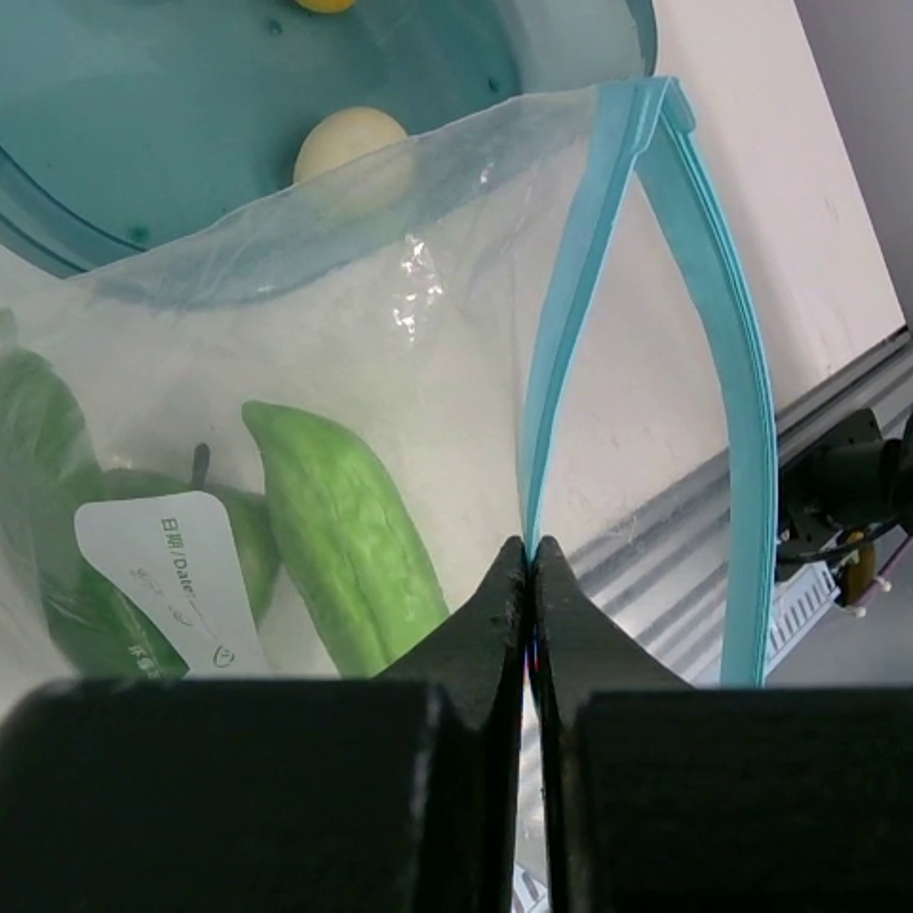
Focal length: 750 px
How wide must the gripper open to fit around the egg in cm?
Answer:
2.2 centimetres.
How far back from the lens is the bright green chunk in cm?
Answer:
25.4 centimetres.
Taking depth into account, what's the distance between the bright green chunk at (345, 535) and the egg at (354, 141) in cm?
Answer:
19.1 centimetres.
